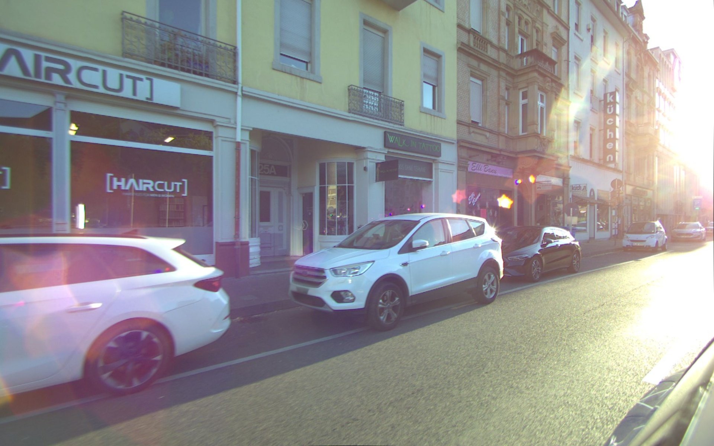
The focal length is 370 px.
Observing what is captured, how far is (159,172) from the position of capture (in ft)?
41.2

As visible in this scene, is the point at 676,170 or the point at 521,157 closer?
the point at 521,157

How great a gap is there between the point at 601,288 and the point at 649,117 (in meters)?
36.1

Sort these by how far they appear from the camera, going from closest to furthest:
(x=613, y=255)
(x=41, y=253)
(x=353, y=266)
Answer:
1. (x=41, y=253)
2. (x=353, y=266)
3. (x=613, y=255)

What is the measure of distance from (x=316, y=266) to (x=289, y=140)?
858cm

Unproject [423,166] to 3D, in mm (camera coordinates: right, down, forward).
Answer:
(2650, -1882, 13842)

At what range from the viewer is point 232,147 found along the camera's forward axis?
8.92m

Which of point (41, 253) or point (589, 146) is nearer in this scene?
point (41, 253)

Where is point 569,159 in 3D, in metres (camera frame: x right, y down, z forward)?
(13.01, -3.43, 22.11)

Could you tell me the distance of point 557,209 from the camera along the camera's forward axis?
22.0m

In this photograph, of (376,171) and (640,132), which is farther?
(640,132)

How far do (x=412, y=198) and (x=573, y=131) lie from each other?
13211 mm

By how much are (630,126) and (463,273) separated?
32.0m

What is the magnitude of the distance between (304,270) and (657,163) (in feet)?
145

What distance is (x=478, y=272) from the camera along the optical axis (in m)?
6.70

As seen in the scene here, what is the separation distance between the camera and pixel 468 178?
15181 mm

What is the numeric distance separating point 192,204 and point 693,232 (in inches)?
1345

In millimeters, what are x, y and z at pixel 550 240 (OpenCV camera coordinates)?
(5358, 559, 9970)

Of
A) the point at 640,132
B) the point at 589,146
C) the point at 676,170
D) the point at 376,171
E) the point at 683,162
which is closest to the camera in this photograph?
the point at 376,171

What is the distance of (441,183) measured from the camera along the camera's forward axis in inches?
560

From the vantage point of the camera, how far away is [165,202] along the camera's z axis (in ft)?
40.9

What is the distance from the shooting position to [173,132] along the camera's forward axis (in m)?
9.92

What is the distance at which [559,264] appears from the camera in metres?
10.4
